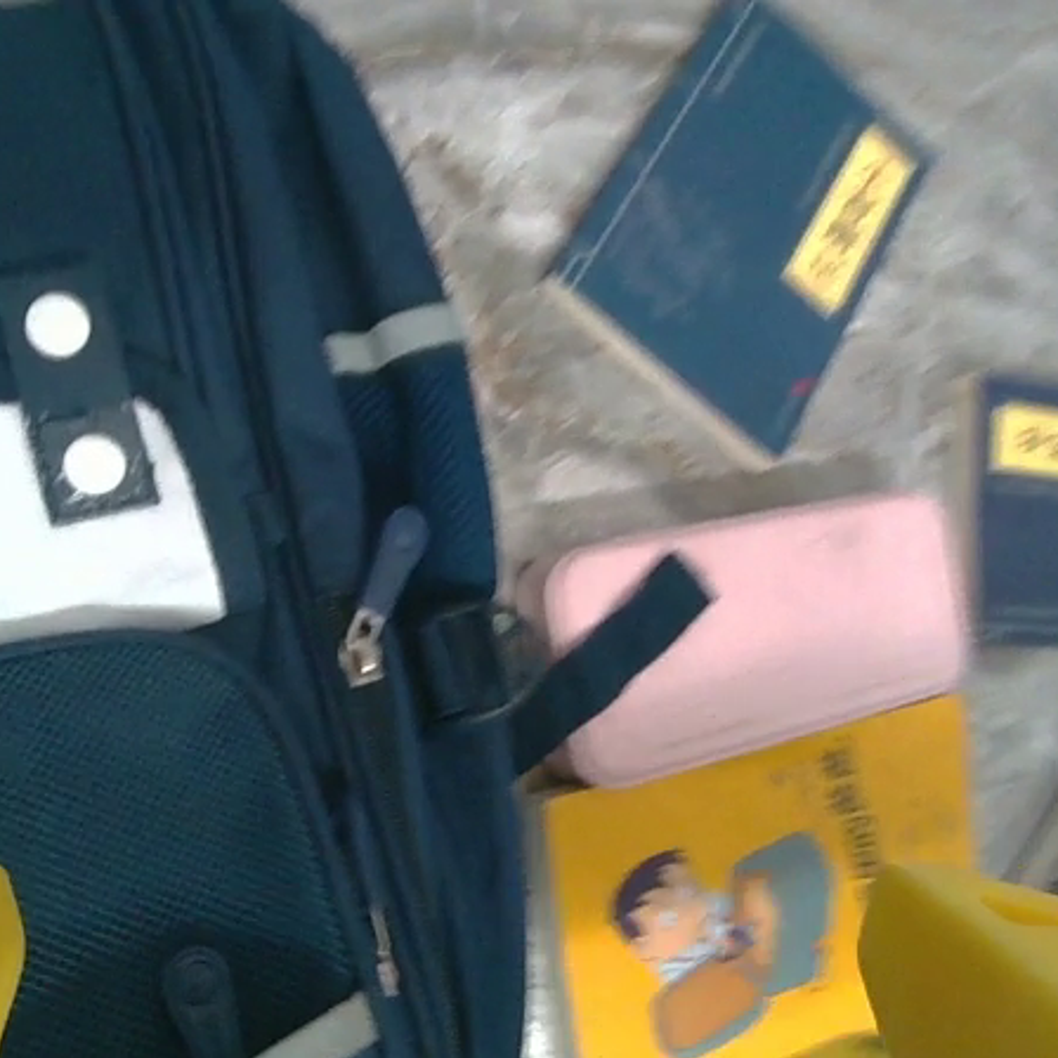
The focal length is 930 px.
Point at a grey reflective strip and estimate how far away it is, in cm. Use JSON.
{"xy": [421, 329], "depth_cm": 25.8}
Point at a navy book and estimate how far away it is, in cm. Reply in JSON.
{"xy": [721, 258], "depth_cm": 39.3}
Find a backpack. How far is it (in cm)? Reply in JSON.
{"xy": [79, 556], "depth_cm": 22.3}
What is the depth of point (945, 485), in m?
0.445
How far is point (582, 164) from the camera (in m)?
0.383
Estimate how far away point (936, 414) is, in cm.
44.7
